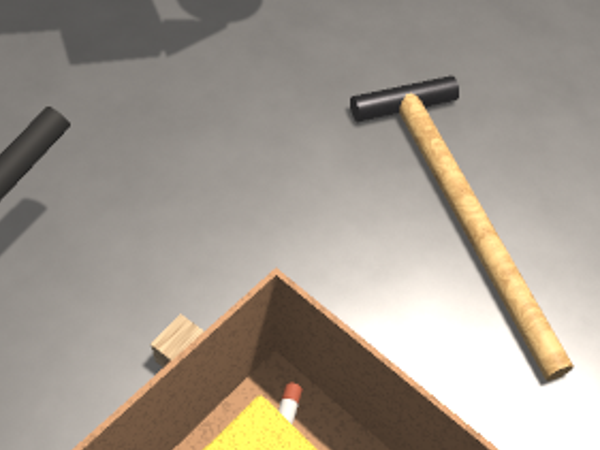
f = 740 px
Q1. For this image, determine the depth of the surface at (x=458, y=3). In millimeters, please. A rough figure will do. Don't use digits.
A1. eight hundred forty-four millimetres

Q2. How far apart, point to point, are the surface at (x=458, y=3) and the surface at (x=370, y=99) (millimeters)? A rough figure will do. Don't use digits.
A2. two hundred twenty-three millimetres

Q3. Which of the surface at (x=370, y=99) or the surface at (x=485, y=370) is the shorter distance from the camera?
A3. the surface at (x=485, y=370)

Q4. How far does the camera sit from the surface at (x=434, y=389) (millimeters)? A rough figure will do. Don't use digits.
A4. five hundred seventy-seven millimetres

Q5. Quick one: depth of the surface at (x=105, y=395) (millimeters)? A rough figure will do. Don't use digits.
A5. five hundred seventy-one millimetres

